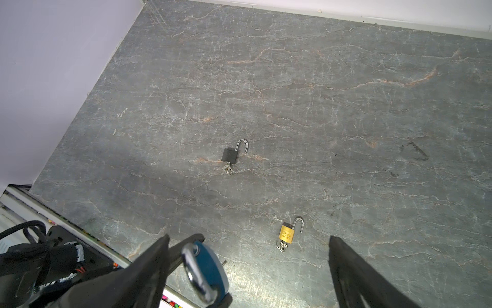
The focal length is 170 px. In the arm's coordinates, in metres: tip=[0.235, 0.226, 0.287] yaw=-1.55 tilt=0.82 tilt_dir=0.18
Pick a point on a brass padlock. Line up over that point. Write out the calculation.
Brass padlock: at (287, 234)
Spot straight below the gripper: (270, 221)
Offset right in the picture ≈ 0.032 m
Offset up in the picture ≈ -0.022 m
Picture right, in the arm's axes = (cos(yaw), sin(yaw)) = (cos(-1.55), sin(-1.55)) = (0.021, -1.000)
Picture up, in the arm's axes = (-sin(yaw), cos(yaw)) = (1.000, 0.021)
Move = offset right × picture right + offset up × picture up = 0.032 × (0.021, -1.000) + (-0.022) × (1.000, 0.021) = (-0.021, -0.032) m
Goal = tip + move = (0.235, 0.226) + (-0.021, -0.032) = (0.214, 0.194) m
Distance to move = √((-0.021)² + (-0.032)²) = 0.038 m
Lined up before moving (within 0.02 m)? 0.038 ≥ 0.02, so no
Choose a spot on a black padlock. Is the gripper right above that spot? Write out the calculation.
Black padlock: at (229, 155)
Spot straight below the gripper: (270, 221)
Offset right in the picture ≈ -0.086 m
Offset up in the picture ≈ 0.132 m
Picture right, in the arm's axes = (cos(yaw), sin(yaw)) = (cos(-1.55), sin(-1.55)) = (0.021, -1.000)
Picture up, in the arm's axes = (-sin(yaw), cos(yaw)) = (1.000, 0.021)
Move = offset right × picture right + offset up × picture up = -0.086 × (0.021, -1.000) + 0.132 × (1.000, 0.021) = (0.130, 0.089) m
Goal = tip + move = (0.235, 0.226) + (0.130, 0.089) = (0.365, 0.315) m
Distance to move = √(0.130² + 0.089²) = 0.158 m
Lined up (within 0.02 m)? 0.158 ≥ 0.02, so no
